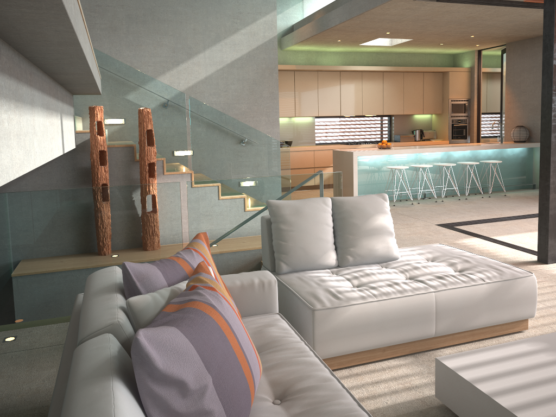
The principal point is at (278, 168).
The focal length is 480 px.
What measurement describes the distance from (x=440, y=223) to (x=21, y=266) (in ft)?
16.7

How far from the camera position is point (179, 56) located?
697 centimetres

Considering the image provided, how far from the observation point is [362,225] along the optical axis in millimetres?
3411

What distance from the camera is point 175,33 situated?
6.93m

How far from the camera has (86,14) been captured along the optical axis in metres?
6.53

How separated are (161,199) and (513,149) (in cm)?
787

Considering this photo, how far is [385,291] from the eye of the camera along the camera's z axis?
2818 millimetres

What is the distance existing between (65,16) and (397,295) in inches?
87.7

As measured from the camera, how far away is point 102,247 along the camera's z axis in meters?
3.55

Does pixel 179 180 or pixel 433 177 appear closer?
pixel 179 180

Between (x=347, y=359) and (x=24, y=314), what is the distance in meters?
2.30

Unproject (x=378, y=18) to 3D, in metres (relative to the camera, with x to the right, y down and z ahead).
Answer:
(1.53, -2.27, 7.30)

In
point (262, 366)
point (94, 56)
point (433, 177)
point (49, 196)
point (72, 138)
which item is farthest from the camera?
point (433, 177)

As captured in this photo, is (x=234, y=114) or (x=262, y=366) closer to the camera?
(x=262, y=366)

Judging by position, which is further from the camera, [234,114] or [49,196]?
[234,114]

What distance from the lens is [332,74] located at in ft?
33.5

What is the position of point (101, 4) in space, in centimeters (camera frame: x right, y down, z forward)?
(-242, -225, 658)

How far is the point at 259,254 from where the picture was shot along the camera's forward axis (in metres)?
3.95

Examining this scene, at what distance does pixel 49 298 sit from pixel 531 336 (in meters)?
3.30

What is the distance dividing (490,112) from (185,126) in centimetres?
862

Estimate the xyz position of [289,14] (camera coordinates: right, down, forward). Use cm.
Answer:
(25, -328, 1022)

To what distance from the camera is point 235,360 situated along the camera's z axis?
153 centimetres

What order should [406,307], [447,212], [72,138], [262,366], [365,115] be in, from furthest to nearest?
[365,115]
[447,212]
[72,138]
[406,307]
[262,366]
